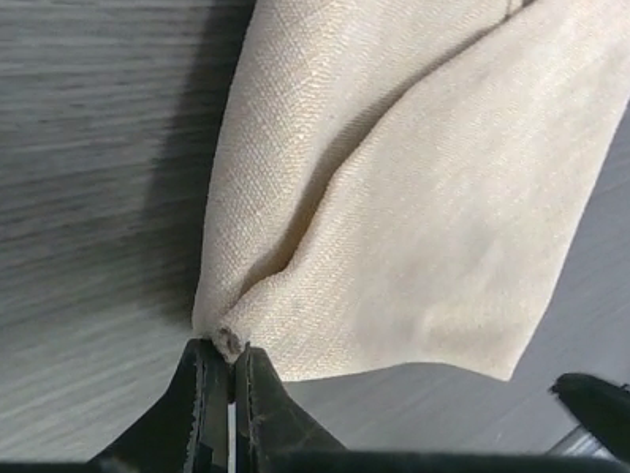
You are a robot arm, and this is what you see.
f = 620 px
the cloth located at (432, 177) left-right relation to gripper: Right.
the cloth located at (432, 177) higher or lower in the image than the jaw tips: Higher.
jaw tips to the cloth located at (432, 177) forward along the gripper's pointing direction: 0.073 m.
